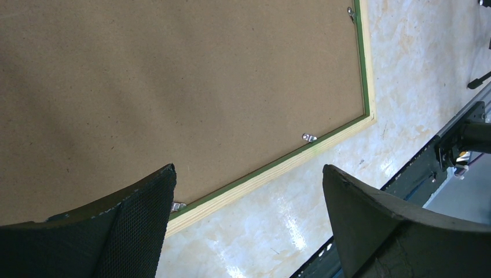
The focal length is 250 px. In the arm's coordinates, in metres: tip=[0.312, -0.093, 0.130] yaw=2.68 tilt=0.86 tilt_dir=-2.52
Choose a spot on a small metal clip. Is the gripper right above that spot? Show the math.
Small metal clip: pixel (307, 137)
Going straight down, the gripper lands at: (196, 144)
Offset right in the picture ≈ 0.141 m
Offset up in the picture ≈ -0.001 m
Picture right, in the arm's axes = (cos(yaw), sin(yaw)) = (cos(2.68), sin(2.68)) = (-0.895, 0.445)
Picture up, in the arm's axes = (-sin(yaw), cos(yaw)) = (-0.445, -0.895)
Move = offset right × picture right + offset up × picture up = 0.141 × (-0.895, 0.445) + (-0.001) × (-0.445, -0.895) = (-0.126, 0.064) m
Target = tip + move = (0.312, -0.093) + (-0.126, 0.064) = (0.186, -0.029) m
Distance to move = √((-0.126)² + 0.064²) = 0.141 m
Lined up (within 0.02 m)? 0.141 ≥ 0.02, so no
